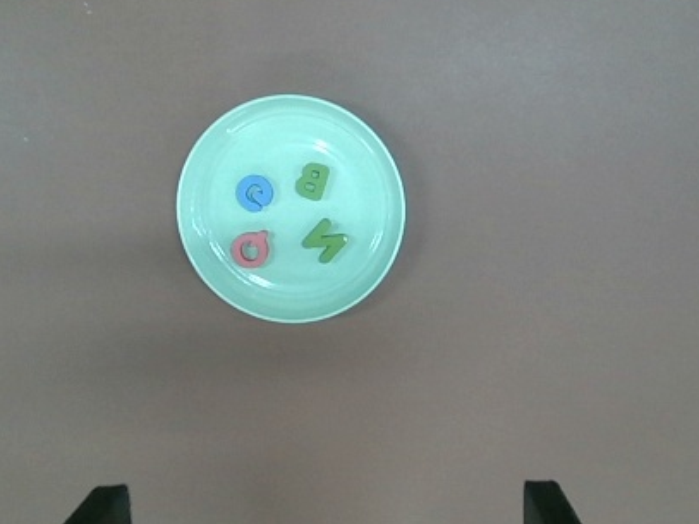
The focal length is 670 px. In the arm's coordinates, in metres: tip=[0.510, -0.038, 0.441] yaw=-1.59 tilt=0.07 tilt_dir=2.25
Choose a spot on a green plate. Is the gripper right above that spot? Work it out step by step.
Green plate: pixel (289, 196)
Going straight down, the gripper lands at: (379, 242)
Offset right in the image ≈ -0.080 m
Offset up in the image ≈ 0.039 m
Image right, in the arm's axes = (cos(yaw), sin(yaw)) = (cos(-1.59), sin(-1.59)) = (-0.019, -1.000)
Image up, in the arm's axes = (-sin(yaw), cos(yaw)) = (1.000, -0.019)
Move = offset right × image right + offset up × image up = -0.080 × (-0.019, -1.000) + 0.039 × (1.000, -0.019) = (0.041, 0.079) m
Target = tip + move = (0.510, -0.038) + (0.041, 0.079) = (0.551, 0.041) m
Distance to move = √(0.041² + 0.079²) = 0.089 m
Lined up (within 0.02 m)? 0.089 ≥ 0.02, so no
